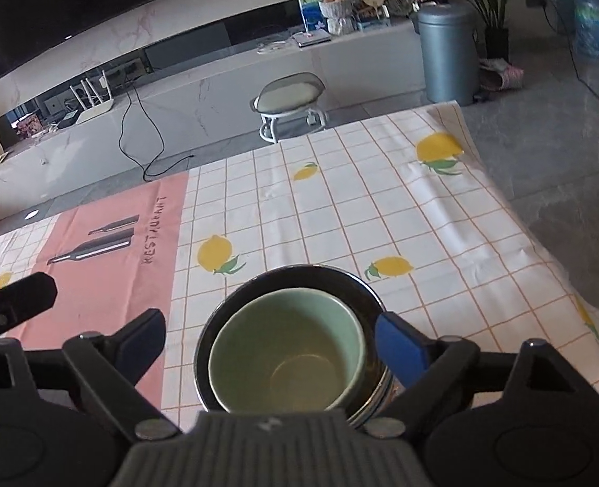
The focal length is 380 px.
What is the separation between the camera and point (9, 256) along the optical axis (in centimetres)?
61.3

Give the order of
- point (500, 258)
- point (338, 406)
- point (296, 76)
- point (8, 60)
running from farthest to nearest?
point (8, 60), point (296, 76), point (500, 258), point (338, 406)

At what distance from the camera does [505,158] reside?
45.10 inches

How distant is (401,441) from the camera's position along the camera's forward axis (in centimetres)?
5.5

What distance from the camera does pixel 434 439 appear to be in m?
0.06

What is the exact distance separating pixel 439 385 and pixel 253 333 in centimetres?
19.8

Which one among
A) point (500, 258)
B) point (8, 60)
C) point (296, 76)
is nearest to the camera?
point (500, 258)

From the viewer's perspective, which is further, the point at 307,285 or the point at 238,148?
the point at 238,148

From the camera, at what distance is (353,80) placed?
1.55 meters

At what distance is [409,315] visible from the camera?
35.9 centimetres

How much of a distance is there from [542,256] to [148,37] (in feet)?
5.87

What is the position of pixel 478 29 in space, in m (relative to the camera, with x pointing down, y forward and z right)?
(-0.982, 1.504, 0.862)

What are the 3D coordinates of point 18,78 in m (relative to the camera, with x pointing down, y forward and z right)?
(-0.837, 1.498, -1.434)

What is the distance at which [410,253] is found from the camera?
0.42 metres

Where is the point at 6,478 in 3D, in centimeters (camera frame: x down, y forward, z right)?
(3.4, 3.6, -4.0)

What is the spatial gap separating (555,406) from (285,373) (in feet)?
0.71

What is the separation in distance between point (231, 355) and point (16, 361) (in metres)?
0.19

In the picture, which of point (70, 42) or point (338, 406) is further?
point (70, 42)

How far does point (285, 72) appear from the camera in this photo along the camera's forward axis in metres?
1.50

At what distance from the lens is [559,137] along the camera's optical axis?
1159mm

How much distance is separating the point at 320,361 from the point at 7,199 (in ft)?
7.00

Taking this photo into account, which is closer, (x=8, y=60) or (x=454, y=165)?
(x=454, y=165)

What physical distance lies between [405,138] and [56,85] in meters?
1.81
